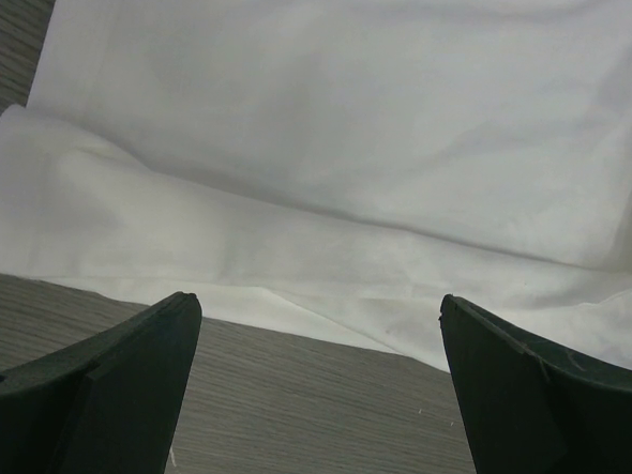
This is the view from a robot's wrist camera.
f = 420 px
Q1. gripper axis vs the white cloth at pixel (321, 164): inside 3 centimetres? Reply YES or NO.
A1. YES

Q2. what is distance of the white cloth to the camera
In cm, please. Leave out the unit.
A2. 22

